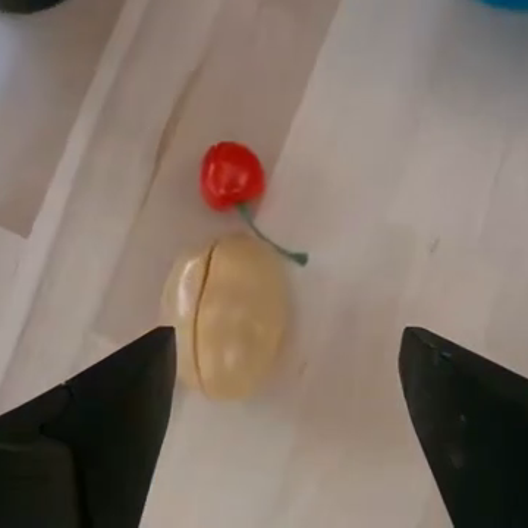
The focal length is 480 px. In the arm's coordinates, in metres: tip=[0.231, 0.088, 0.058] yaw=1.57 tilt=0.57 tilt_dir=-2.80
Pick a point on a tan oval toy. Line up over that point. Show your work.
Tan oval toy: at (225, 299)
Going straight down, the gripper lands at: (315, 354)
Offset right in the picture ≈ -0.024 m
Offset up in the picture ≈ 0.017 m
Picture right, in the arm's axes = (cos(yaw), sin(yaw)) = (cos(1.57), sin(1.57)) = (0.001, 1.000)
Picture up, in the arm's axes = (-sin(yaw), cos(yaw)) = (-1.000, 0.001)
Move = offset right × picture right + offset up × picture up = -0.024 × (0.001, 1.000) + 0.017 × (-1.000, 0.001) = (-0.017, -0.024) m
New position = tip + move = (0.231, 0.088) + (-0.017, -0.024) = (0.214, 0.064) m
Distance to move = √((-0.017)² + (-0.024)²) = 0.029 m
Lined up before the move (within 0.02 m)? 0.029 ≥ 0.02, so no
